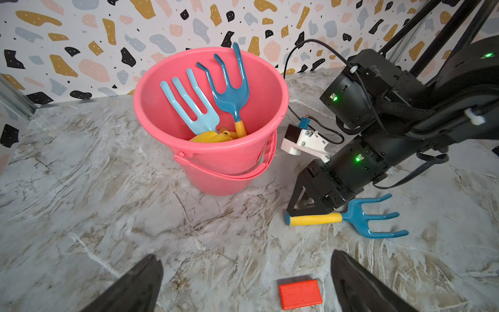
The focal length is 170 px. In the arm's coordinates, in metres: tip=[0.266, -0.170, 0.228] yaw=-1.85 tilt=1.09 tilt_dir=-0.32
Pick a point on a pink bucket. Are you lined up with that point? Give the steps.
Pink bucket: at (221, 167)
Where the gripper would land, going straight down: (235, 284)
Error right in the picture ≈ -0.027 m
Error up in the picture ≈ 0.112 m
Picture right, in the arm's axes = (cos(yaw), sin(yaw)) = (cos(-1.85), sin(-1.85)) = (-0.276, -0.961)
Picture up, in the arm's axes = (-sin(yaw), cos(yaw)) = (0.961, -0.276)
Move = error right * picture right + error up * picture up = -0.027 * (-0.276, -0.961) + 0.112 * (0.961, -0.276) = (0.115, -0.005) m
New position = tip + move = (0.266, -0.170) + (0.115, -0.005) = (0.381, -0.175) m
Distance to move = sqrt(0.115^2 + (-0.005)^2) = 0.115 m
Lined up (within 0.02 m)? 0.115 >= 0.02, so no
